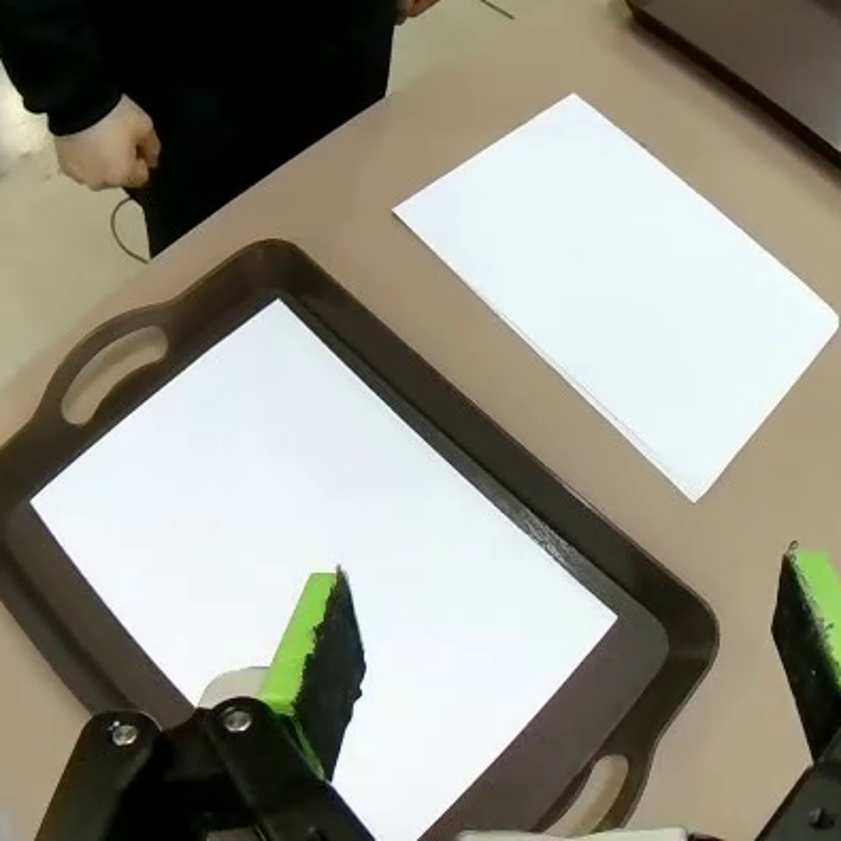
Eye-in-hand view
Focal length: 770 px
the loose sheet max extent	29.8 cm
